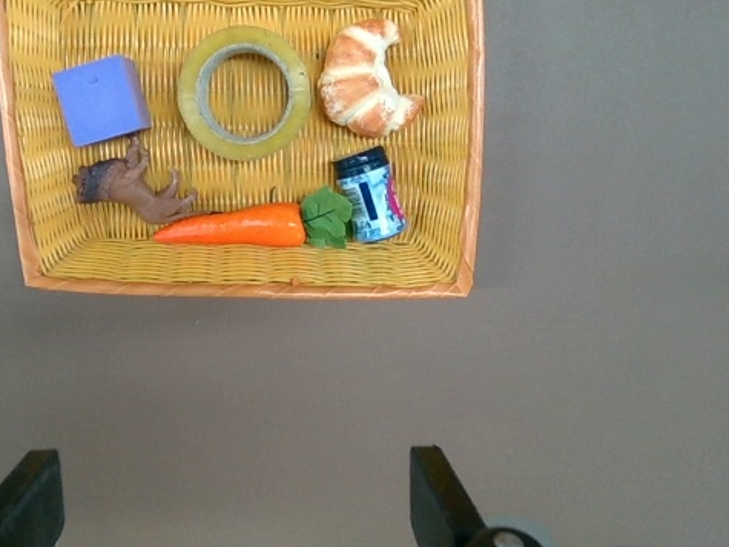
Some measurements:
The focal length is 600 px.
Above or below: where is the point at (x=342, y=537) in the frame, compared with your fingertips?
below
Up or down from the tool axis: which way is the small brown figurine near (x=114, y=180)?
up
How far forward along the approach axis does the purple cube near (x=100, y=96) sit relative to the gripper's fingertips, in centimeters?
33.5
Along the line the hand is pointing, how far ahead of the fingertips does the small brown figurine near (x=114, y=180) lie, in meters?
0.372
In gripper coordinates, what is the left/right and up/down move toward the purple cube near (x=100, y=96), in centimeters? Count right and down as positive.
(-12.9, -13.9)
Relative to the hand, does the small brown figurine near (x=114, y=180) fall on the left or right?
left
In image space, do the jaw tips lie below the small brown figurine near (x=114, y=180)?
yes
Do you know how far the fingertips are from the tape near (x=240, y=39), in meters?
0.404
